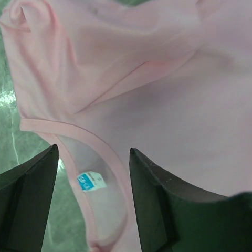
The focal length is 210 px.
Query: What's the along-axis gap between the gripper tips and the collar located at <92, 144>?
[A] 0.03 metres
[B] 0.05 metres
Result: [B]
